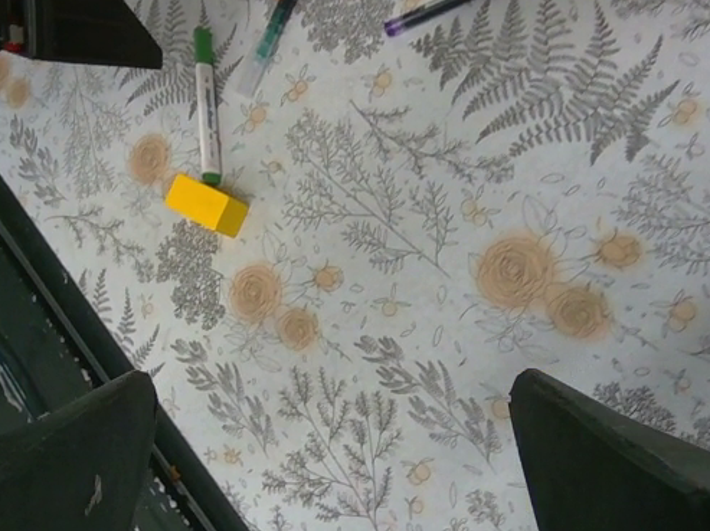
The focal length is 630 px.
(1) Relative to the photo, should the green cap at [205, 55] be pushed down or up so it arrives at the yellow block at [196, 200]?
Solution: down
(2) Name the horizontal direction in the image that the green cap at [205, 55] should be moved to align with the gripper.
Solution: right
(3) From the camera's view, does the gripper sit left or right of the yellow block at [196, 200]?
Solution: right
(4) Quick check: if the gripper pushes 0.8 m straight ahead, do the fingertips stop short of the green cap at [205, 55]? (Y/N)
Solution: N
